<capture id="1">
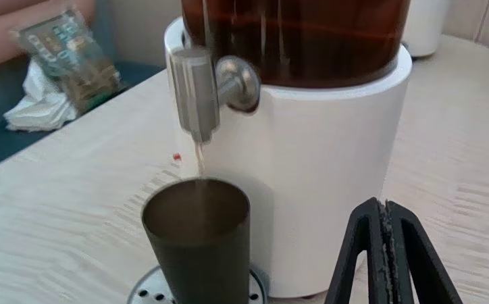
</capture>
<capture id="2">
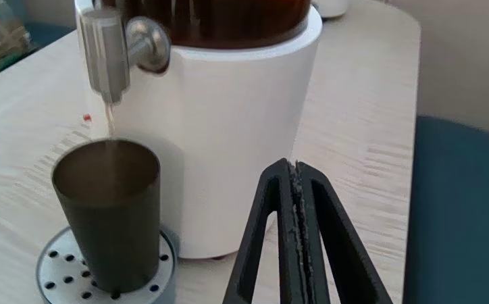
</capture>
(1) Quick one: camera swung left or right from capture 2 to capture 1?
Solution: Left.
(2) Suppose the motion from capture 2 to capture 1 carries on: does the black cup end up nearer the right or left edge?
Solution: Right.
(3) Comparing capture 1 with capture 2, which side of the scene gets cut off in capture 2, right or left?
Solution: Left.
